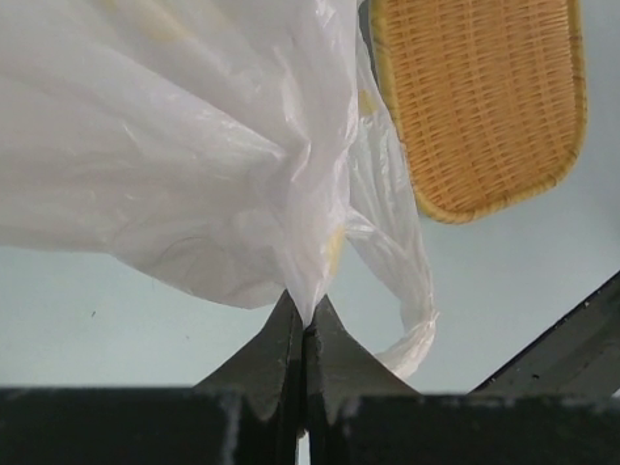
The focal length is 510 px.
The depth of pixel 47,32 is 21.9 cm.
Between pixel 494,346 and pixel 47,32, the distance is 38.8 cm.
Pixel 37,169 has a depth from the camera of 22.9 cm.
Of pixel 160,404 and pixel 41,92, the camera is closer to pixel 160,404.
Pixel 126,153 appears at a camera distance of 22.1 cm.
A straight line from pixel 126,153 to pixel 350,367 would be 16.9 cm long.
